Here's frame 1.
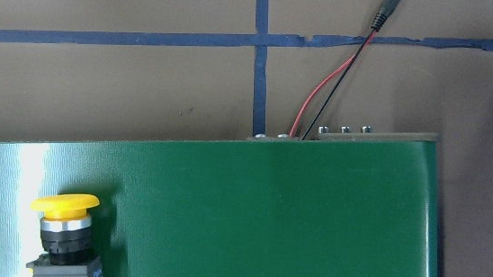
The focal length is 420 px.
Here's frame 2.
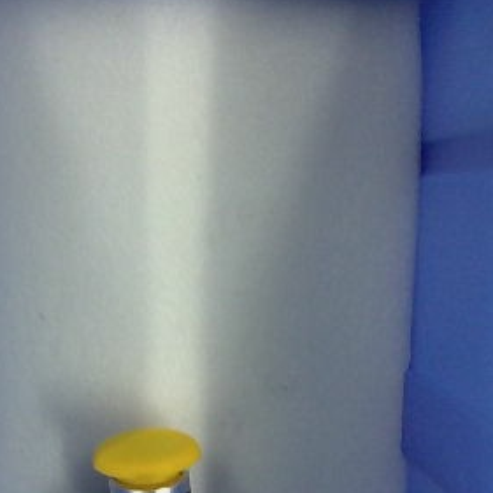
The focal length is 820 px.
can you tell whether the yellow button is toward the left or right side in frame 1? left
